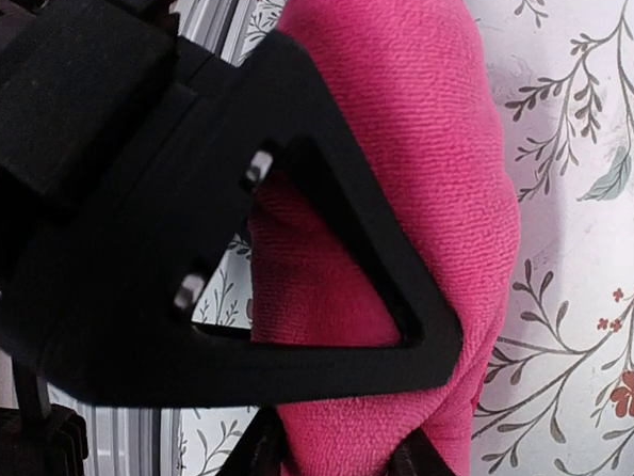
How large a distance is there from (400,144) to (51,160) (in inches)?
2.50

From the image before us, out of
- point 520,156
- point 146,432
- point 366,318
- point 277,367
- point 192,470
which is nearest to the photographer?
point 277,367

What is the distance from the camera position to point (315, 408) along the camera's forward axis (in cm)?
7.7

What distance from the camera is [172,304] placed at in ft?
0.16

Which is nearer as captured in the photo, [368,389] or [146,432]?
[368,389]

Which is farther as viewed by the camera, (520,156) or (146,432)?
(146,432)

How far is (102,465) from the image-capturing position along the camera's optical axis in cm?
19.2

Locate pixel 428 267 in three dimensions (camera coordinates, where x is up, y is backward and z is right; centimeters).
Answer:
(-0.7, -7.8, 2.5)

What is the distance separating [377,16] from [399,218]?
0.149 feet

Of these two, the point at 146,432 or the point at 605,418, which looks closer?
the point at 605,418

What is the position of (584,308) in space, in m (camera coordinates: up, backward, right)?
(-0.023, -0.092, 0.084)

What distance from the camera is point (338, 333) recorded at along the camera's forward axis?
0.08 meters

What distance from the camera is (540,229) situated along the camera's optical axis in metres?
0.10

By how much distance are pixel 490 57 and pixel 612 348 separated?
11.2 centimetres

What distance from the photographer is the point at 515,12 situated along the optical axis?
112 mm

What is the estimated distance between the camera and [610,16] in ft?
0.30

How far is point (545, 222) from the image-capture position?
0.333ft

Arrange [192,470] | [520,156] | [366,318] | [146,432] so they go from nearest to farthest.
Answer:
[366,318] < [520,156] < [192,470] < [146,432]

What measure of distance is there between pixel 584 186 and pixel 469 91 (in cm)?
5.9

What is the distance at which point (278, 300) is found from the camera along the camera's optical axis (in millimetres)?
89

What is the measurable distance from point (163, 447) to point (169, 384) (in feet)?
0.65

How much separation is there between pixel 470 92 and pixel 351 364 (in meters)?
0.07

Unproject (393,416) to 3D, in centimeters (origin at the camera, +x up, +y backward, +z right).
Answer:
(-4.1, -7.6, 1.7)
